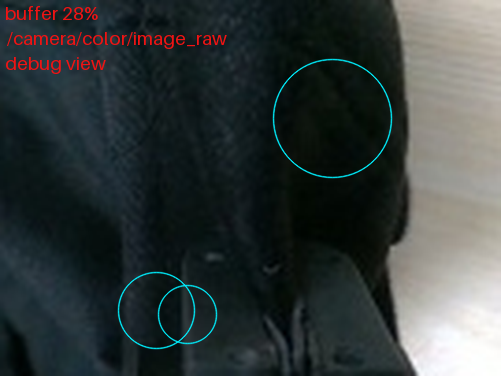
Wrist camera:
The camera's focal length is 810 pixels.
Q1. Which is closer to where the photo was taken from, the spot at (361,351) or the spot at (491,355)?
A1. the spot at (361,351)

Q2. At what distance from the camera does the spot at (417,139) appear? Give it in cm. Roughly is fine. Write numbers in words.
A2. twenty-six centimetres

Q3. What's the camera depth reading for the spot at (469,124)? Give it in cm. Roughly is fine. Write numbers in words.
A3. twenty-six centimetres

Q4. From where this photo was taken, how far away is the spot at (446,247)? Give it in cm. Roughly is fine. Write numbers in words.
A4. twenty-six centimetres

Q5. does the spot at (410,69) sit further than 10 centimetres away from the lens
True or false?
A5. true

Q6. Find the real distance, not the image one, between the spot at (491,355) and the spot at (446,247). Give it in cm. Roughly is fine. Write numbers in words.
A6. four centimetres

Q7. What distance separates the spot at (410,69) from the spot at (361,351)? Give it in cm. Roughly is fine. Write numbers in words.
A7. nineteen centimetres

